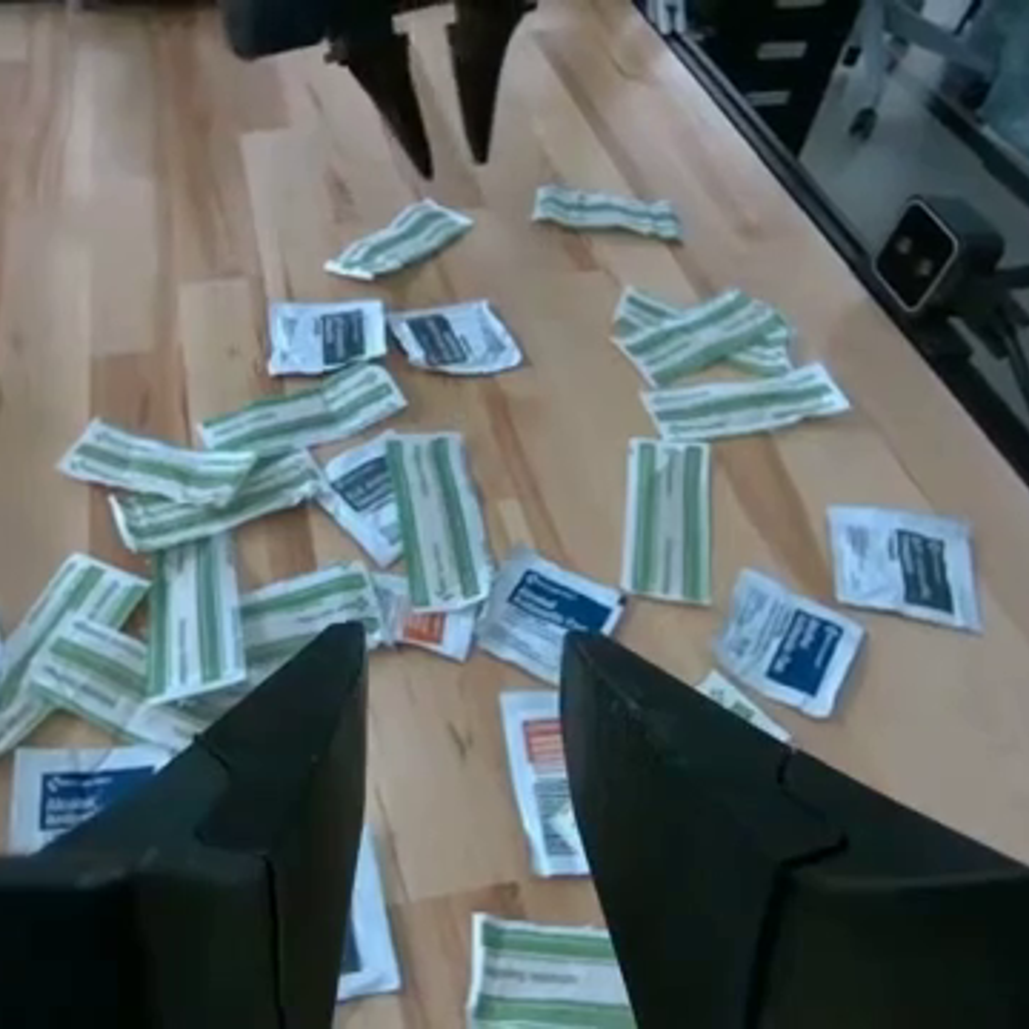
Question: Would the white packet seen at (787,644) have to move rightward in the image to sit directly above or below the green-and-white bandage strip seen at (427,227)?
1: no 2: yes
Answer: 1

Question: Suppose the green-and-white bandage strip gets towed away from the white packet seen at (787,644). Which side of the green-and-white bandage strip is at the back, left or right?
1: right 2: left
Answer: 1

